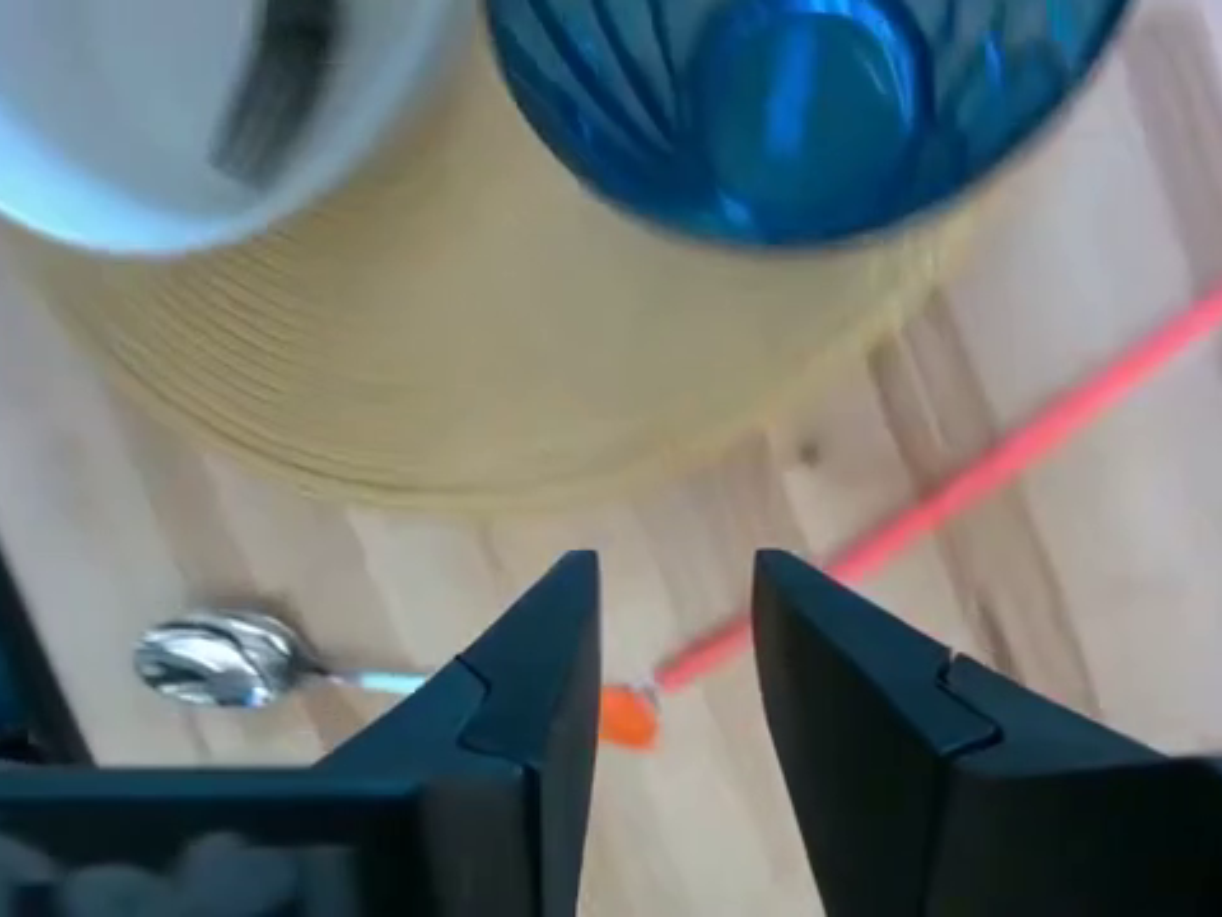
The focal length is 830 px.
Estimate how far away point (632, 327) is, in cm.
23.5
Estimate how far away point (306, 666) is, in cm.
27.8
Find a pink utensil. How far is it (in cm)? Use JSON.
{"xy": [1088, 401], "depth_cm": 21.1}
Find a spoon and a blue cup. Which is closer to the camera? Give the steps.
Spoon: at (225, 661), depth: about 27.3 cm
Blue cup: at (810, 105), depth: about 21.3 cm
Compare the depths: 21.3 < 27.3
Answer: blue cup
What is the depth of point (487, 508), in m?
0.25
